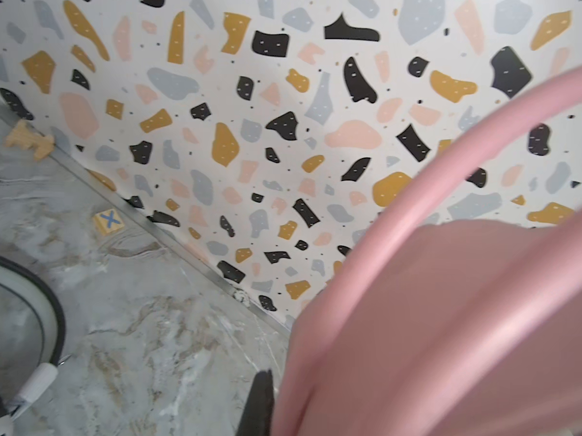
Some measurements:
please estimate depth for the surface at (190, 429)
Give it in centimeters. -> approximately 42.7 centimeters
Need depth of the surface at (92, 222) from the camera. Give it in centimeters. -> approximately 45.6 centimeters
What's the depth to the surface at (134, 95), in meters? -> approximately 0.430 meters
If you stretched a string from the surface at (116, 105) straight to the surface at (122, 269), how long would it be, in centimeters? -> approximately 21.2 centimeters
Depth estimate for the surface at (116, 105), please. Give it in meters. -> approximately 0.441 meters
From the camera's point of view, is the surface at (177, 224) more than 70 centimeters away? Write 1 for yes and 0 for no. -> 0
